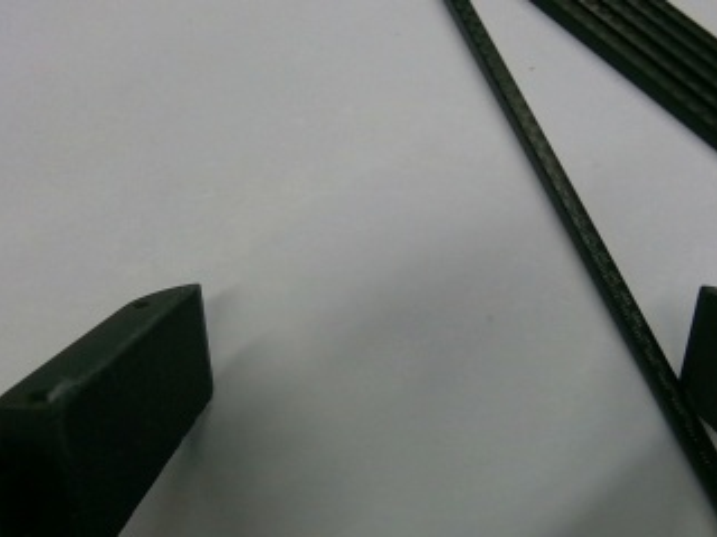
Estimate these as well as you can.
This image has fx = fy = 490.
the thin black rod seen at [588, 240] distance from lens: 4.2 in.
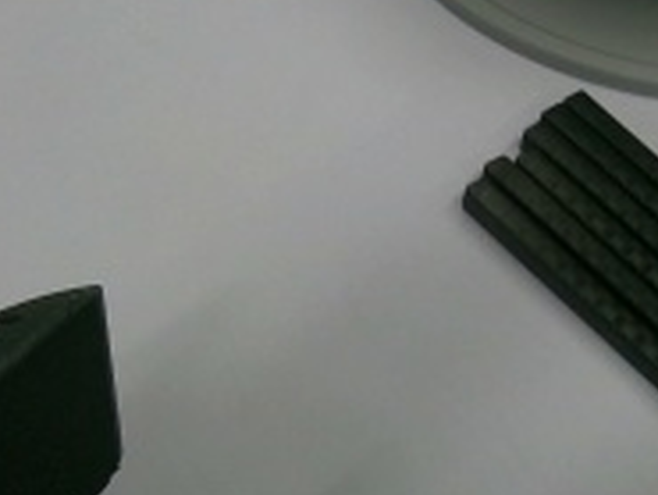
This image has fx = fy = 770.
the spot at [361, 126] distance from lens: 6.5 in.
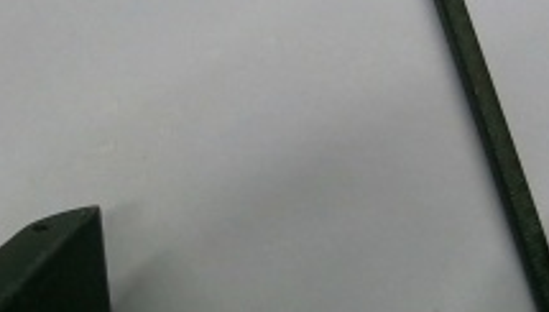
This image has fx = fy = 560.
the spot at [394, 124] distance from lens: 4.6 in.
